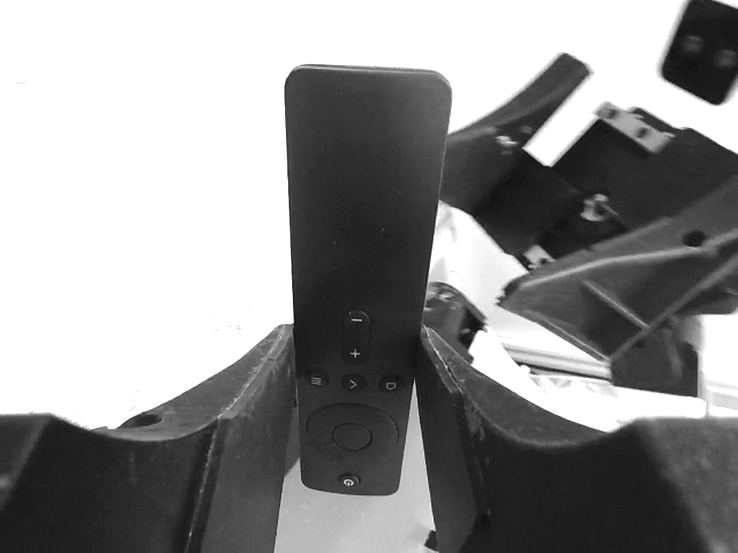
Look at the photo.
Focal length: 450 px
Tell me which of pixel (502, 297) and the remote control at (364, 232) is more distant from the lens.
pixel (502, 297)

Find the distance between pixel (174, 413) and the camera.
76 millimetres

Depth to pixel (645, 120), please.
228 millimetres

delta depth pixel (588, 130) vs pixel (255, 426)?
152 millimetres

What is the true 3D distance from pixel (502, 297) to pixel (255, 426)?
109 millimetres

